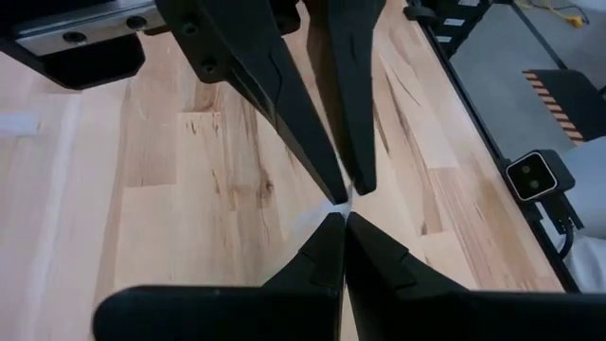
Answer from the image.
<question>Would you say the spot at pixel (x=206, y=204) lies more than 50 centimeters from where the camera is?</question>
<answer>no</answer>
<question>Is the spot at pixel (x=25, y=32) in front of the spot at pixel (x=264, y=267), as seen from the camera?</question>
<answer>yes</answer>
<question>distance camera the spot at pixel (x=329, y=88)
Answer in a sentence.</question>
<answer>I'd say 10.2 centimeters.</answer>
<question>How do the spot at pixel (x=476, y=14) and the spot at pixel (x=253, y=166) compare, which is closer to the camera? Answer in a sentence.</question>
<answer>The spot at pixel (x=253, y=166) is in front.</answer>
